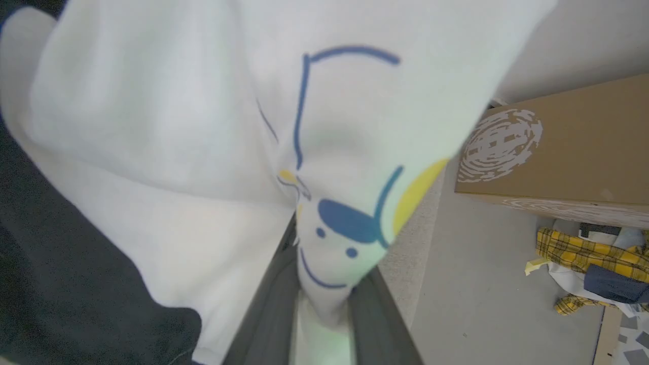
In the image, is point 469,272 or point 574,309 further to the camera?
point 574,309

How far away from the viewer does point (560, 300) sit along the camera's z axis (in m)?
1.004

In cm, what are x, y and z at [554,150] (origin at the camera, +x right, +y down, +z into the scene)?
(49.6, -6.6, 51.0)

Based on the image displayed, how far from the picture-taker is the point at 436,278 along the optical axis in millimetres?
732

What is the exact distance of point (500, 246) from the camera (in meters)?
0.836

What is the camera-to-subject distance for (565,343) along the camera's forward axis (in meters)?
1.028

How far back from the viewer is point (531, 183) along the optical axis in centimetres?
54.0

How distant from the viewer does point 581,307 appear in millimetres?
1067

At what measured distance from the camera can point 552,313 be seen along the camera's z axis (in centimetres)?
97.9

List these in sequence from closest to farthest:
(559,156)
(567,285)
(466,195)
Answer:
1. (559,156)
2. (466,195)
3. (567,285)

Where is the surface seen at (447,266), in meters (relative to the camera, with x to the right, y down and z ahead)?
(0.380, 0.258, 0.745)

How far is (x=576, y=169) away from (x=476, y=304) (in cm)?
54.3

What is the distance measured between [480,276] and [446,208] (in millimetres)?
294

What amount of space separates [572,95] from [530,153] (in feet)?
0.462

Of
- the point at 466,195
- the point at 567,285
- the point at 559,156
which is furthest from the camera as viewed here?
the point at 567,285

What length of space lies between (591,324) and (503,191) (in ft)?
3.987

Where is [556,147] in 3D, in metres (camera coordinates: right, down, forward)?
(0.500, -0.072, 0.508)

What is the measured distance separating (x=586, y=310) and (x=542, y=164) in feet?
3.731

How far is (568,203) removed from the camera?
0.476m

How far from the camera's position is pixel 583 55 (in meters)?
0.453

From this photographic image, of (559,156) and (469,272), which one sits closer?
(559,156)

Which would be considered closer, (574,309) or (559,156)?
(559,156)
